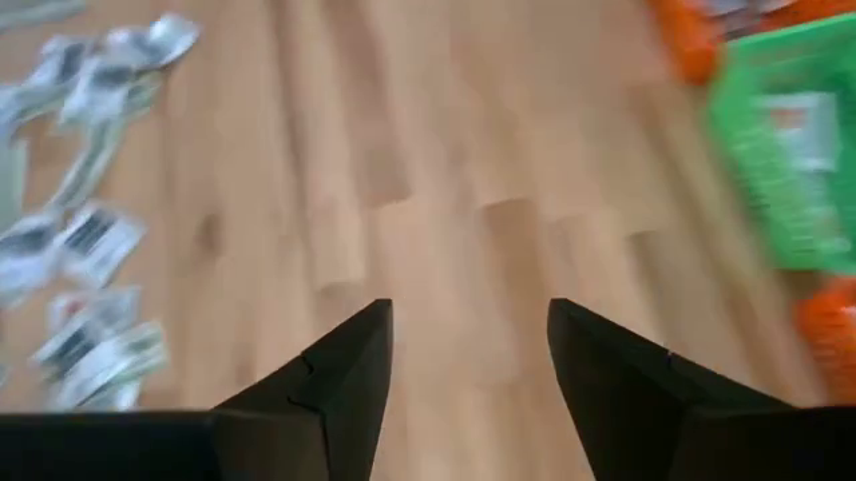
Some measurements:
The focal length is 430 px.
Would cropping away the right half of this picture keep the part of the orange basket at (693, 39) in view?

no

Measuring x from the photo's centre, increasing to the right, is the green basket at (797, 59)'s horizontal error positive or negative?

positive

